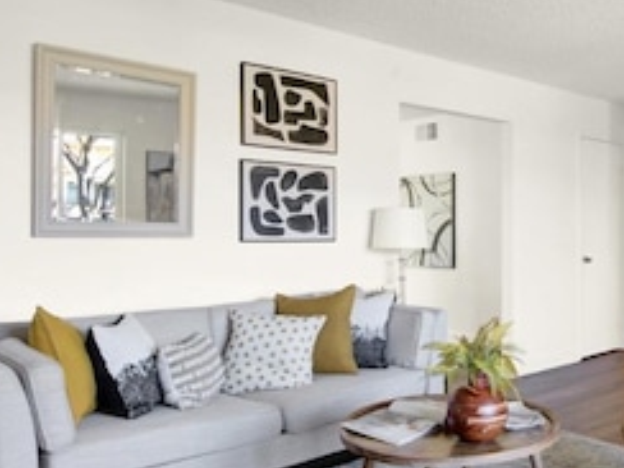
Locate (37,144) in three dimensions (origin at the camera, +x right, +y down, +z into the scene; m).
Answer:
(-1.16, -0.40, 3.48)

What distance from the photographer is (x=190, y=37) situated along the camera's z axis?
390cm

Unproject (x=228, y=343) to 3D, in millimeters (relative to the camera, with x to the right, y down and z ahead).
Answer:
(-357, 540, 3553)

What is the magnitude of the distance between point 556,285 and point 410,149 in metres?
1.99

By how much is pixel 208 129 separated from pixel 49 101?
2.49 ft

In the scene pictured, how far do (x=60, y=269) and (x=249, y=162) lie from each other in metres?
1.10

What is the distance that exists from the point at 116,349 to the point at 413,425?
51.4 inches

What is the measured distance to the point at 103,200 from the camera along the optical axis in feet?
12.0

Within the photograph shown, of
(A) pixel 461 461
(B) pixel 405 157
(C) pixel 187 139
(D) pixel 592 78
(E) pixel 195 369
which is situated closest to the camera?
(A) pixel 461 461

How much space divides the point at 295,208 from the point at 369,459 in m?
2.07

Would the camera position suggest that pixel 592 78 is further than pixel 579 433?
Yes

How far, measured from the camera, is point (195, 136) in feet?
12.8

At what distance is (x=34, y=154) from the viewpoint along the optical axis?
3.49 meters

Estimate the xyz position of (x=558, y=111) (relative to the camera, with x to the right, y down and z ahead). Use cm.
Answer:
(215, -108, 562)

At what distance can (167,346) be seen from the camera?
10.8 ft

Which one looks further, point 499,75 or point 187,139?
point 499,75

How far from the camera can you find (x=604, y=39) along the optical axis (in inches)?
163

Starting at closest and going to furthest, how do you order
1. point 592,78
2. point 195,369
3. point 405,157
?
1. point 195,369
2. point 592,78
3. point 405,157

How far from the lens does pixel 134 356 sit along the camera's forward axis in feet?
10.3

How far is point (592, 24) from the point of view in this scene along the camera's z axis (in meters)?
3.85

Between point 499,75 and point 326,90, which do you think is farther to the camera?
point 499,75

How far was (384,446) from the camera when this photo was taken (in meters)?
2.35

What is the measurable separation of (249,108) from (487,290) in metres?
2.69
